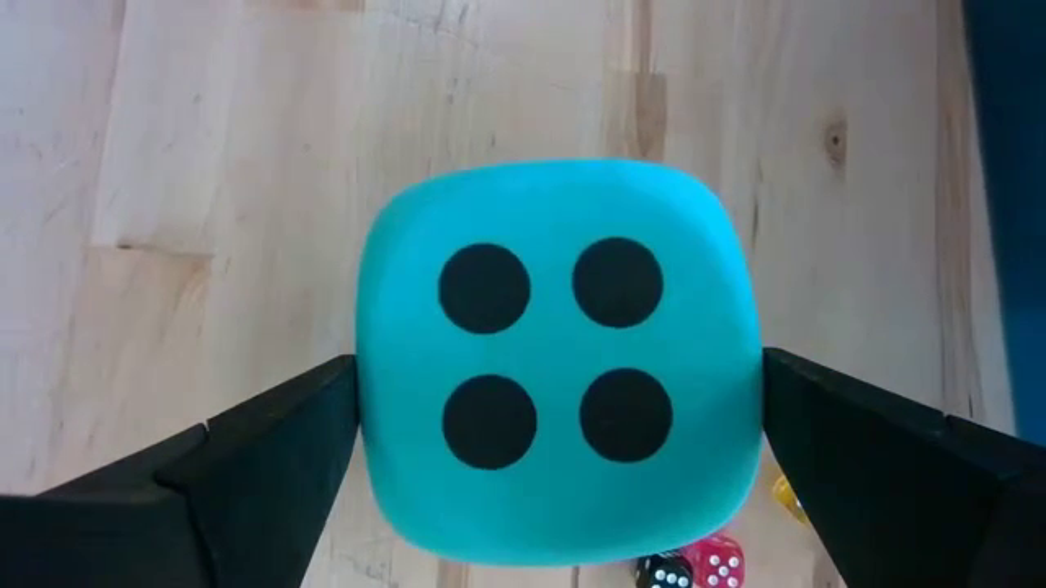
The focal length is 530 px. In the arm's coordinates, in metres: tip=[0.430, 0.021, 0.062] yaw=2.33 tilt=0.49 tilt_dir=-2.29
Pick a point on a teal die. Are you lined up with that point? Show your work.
Teal die: at (559, 363)
Spot straight below the gripper: (572, 381)
Gap right in the picture ≈ -0.002 m
Gap up in the picture ≈ 0.003 m
Picture right, in the arm's axes = (cos(yaw), sin(yaw)) = (cos(2.33), sin(2.33)) = (-0.688, 0.725)
Picture up, in the arm's axes = (-sin(yaw), cos(yaw)) = (-0.725, -0.688)
Move = gap right × picture right + gap up × picture up = -0.002 × (-0.688, 0.725) + 0.003 × (-0.725, -0.688) = (-0.001, -0.004) m
Target = tip + move = (0.430, 0.021) + (-0.001, -0.004) = (0.429, 0.017) m
Distance to move = √((-0.001)² + (-0.004)²) = 0.004 m
Lined up (within 0.02 m)? 0.004 < 0.02, so yes
